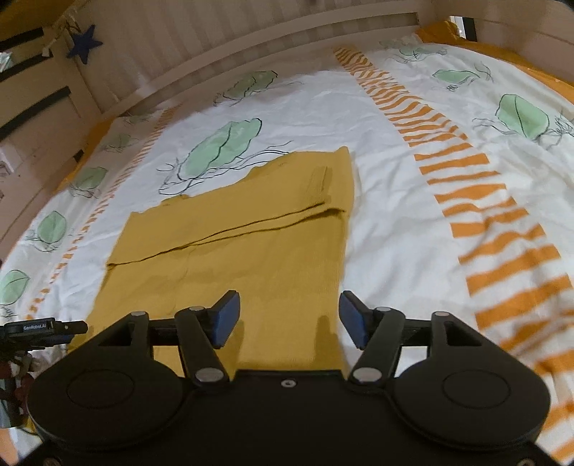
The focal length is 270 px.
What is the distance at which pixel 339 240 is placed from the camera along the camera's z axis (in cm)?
25.7

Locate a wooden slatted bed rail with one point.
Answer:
[250, 32]

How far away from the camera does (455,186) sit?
0.26 metres

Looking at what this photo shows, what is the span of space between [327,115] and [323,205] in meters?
0.30

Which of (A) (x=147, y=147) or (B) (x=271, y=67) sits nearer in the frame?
(A) (x=147, y=147)

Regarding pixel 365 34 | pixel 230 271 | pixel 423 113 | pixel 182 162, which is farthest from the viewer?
pixel 365 34

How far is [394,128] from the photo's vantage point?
0.39 meters

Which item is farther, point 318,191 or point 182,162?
point 182,162

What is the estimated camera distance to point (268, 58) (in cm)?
104.9

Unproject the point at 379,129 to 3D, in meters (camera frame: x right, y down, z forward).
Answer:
(0.148, -0.172, 0.399)

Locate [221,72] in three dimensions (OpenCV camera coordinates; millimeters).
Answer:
(-337, -796, 1112)

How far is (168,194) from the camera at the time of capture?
53.3 centimetres

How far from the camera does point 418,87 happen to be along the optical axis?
0.49m

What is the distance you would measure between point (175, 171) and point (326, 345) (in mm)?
595

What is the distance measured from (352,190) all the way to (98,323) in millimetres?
389

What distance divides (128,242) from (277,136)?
1.142ft

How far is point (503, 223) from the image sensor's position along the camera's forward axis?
7.71 inches

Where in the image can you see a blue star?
(84, 44)

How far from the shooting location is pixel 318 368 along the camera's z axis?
0.17 metres
